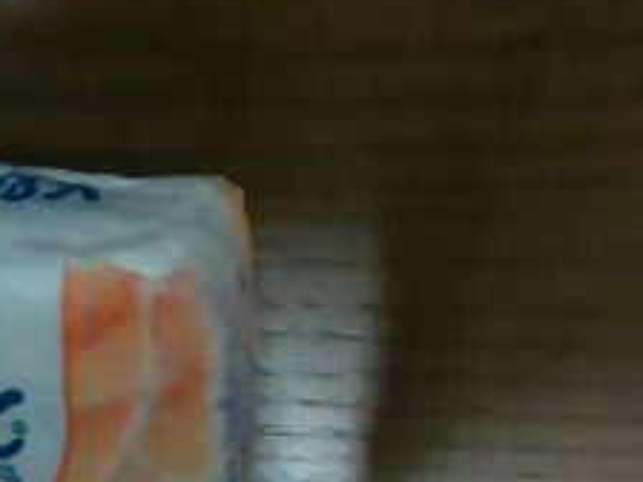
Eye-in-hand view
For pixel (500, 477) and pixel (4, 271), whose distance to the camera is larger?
pixel (500, 477)
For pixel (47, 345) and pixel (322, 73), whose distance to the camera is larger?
pixel (322, 73)
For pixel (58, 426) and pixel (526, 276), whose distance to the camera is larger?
pixel (526, 276)
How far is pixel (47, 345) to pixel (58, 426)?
roughly 0.7 cm
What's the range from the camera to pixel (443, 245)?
roughly 9.6 cm
